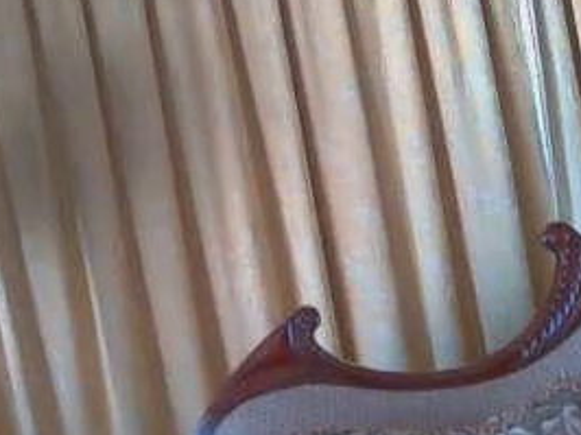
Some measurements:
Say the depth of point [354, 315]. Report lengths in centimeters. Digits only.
236.1

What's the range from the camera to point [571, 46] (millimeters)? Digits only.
2353

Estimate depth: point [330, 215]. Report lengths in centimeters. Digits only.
236.5

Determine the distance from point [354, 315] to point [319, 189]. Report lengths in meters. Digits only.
0.360

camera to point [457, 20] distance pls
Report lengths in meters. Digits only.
2.347

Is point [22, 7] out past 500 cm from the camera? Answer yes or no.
no

